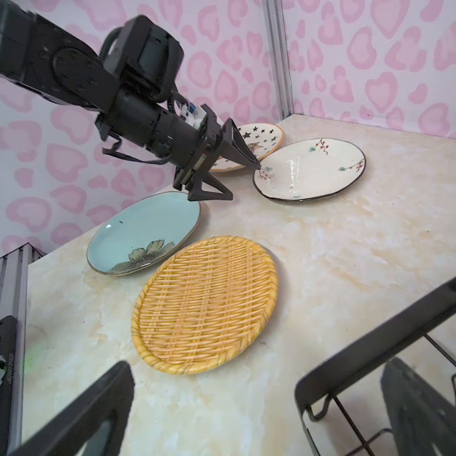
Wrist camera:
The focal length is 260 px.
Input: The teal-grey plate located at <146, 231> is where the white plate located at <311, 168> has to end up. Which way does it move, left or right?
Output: left
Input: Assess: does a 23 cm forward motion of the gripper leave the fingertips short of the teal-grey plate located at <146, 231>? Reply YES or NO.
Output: YES
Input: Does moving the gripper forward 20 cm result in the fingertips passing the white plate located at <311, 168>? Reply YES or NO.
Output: NO
